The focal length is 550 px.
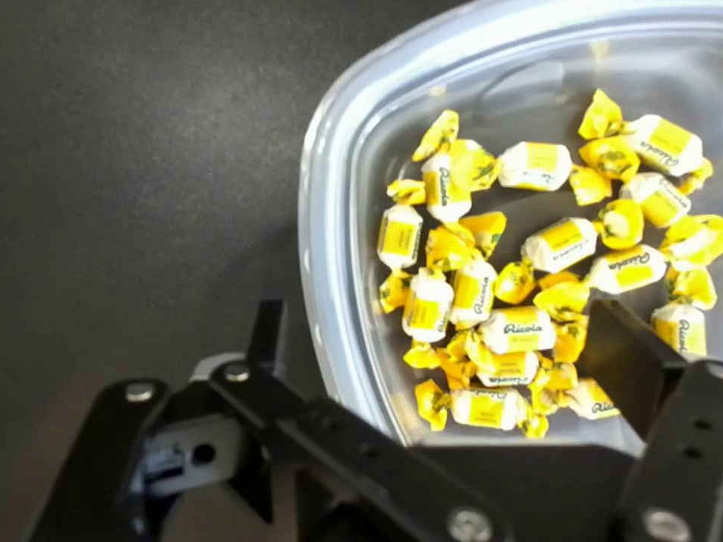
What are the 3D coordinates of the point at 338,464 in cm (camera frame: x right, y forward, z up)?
(-0.3, 8.2, -2.9)

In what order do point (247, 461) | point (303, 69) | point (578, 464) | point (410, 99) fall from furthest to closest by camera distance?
point (303, 69)
point (410, 99)
point (247, 461)
point (578, 464)

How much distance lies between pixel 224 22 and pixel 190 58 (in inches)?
0.76

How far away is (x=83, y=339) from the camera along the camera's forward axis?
237mm

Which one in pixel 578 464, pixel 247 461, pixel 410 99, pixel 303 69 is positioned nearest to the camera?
pixel 578 464

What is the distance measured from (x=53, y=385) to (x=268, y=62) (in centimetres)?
16.8

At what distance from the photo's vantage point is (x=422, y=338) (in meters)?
0.234

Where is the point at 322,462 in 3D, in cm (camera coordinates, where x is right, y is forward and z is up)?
(-0.6, 8.3, -2.9)

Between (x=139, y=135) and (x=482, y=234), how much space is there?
149 mm

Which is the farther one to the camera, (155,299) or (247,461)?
(155,299)

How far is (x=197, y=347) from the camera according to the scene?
23.7cm

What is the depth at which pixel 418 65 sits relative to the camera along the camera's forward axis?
181mm

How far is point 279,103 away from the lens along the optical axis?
0.222m

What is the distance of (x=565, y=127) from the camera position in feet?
0.778

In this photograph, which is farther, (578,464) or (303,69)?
(303,69)

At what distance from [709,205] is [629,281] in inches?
1.84

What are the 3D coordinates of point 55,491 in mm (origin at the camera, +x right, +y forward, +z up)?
(-46, 81, -33)

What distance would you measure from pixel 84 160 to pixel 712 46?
0.806 feet

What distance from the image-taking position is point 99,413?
99mm

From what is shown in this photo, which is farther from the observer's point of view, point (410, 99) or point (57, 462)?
point (57, 462)

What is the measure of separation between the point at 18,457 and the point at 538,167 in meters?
0.260

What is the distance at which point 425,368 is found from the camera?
9.72 inches

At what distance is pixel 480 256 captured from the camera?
234mm
